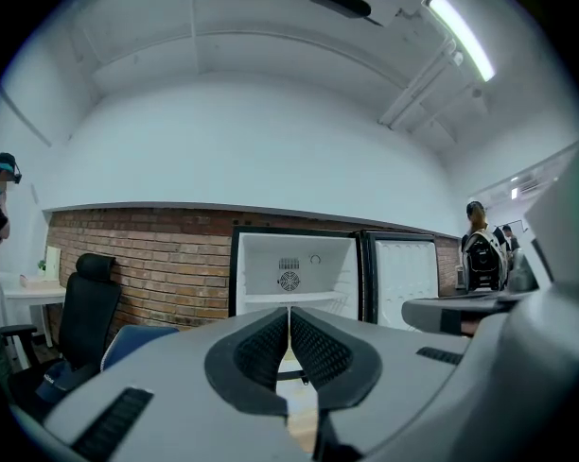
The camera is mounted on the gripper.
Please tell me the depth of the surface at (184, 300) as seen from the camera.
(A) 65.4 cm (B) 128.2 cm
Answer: (A) 65.4 cm
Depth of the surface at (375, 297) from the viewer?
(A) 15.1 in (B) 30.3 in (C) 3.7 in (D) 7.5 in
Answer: (A) 15.1 in
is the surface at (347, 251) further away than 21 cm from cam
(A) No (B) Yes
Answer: (B) Yes
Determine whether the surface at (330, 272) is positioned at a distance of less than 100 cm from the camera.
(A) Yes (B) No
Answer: (A) Yes
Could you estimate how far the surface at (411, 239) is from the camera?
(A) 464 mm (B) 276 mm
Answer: (A) 464 mm
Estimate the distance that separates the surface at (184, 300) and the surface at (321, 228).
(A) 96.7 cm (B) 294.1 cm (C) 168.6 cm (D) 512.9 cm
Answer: (A) 96.7 cm
